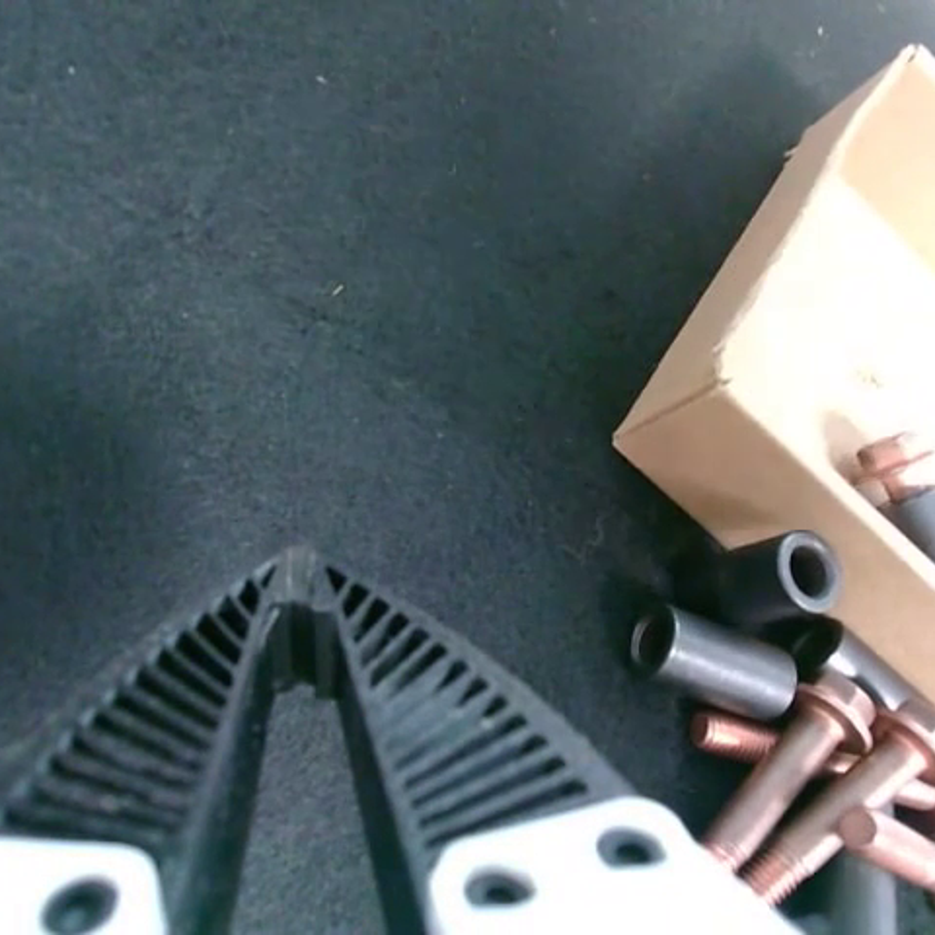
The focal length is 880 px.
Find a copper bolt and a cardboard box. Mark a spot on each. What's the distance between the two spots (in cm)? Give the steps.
Copper bolt: at (897, 462), depth ~ 23.9 cm
Cardboard box: at (865, 316), depth ~ 28.4 cm
Difference across the image ~ 4.9 cm
Depth difference = 28.4 - 23.9 = 4.5 cm
Straight-line distance = sqrt(difference across the image**2 + depth difference**2) = sqrt(4.9**2 + 4.5**2) = 6.7 cm
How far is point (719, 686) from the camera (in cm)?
18.9
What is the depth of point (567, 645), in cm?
19.6
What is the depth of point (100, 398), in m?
0.178
